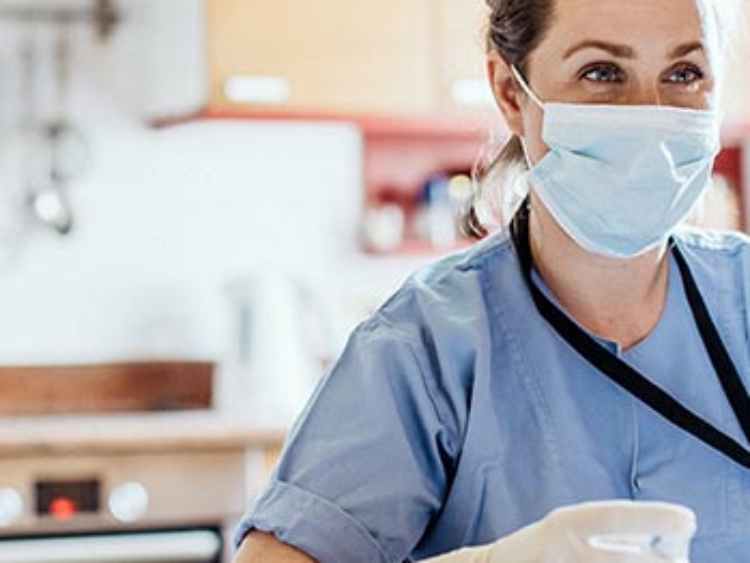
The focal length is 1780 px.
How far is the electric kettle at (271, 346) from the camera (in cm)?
343.8
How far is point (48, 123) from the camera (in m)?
3.477
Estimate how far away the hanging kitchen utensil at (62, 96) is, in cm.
349.6
